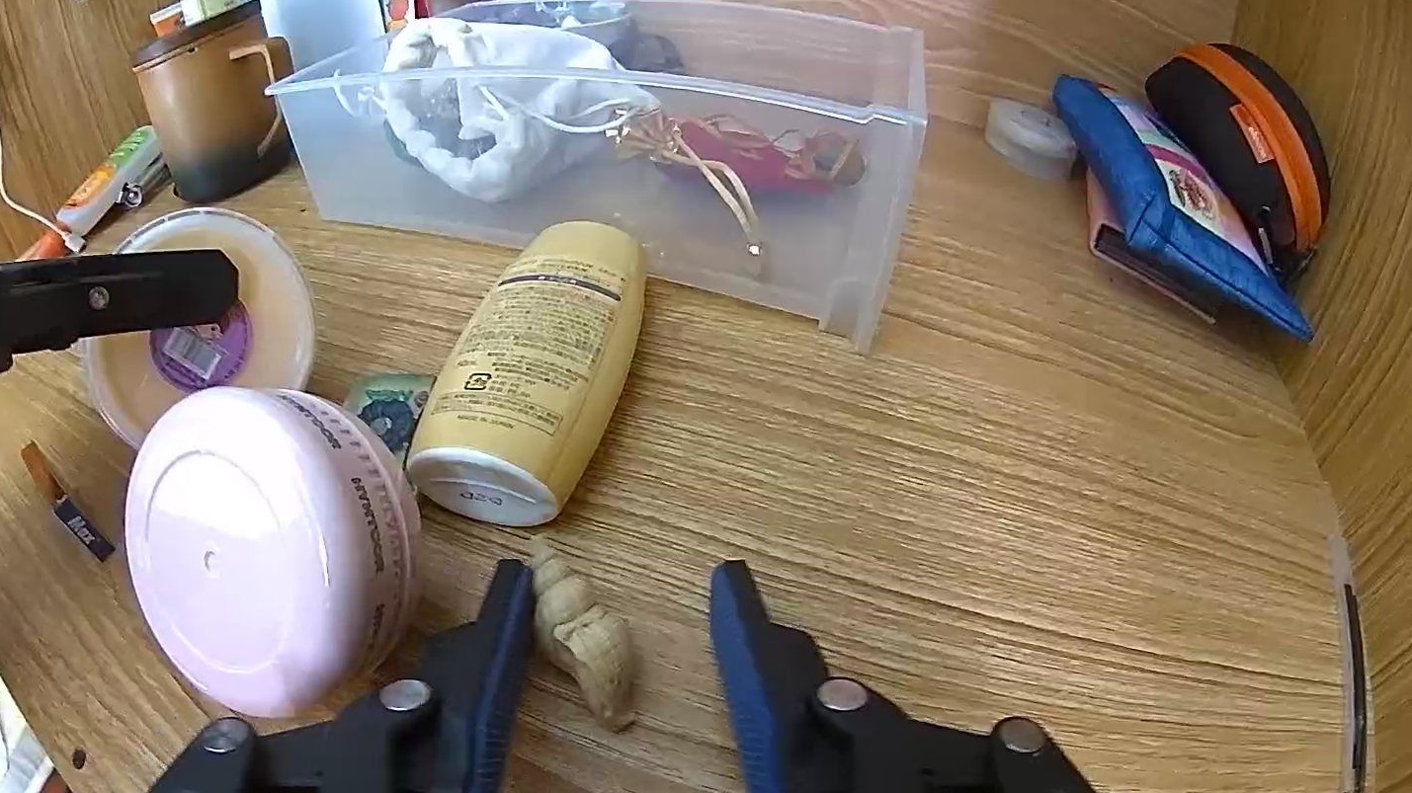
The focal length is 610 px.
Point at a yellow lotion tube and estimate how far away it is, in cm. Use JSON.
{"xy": [525, 395], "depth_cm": 13.7}
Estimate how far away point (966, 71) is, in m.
0.30
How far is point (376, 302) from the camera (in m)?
0.21
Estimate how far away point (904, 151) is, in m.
0.13
